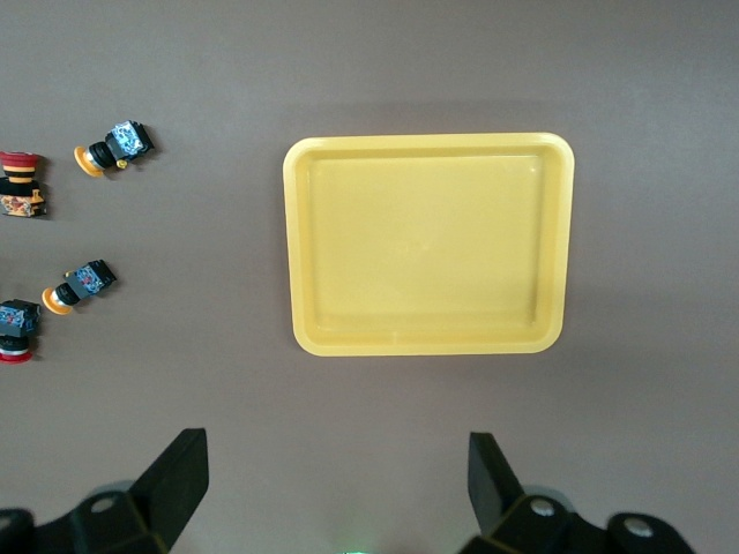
How much is the width of the yellow tray at column 427, row 239 in cm? Roughly is fine. Leave out the unit.
33
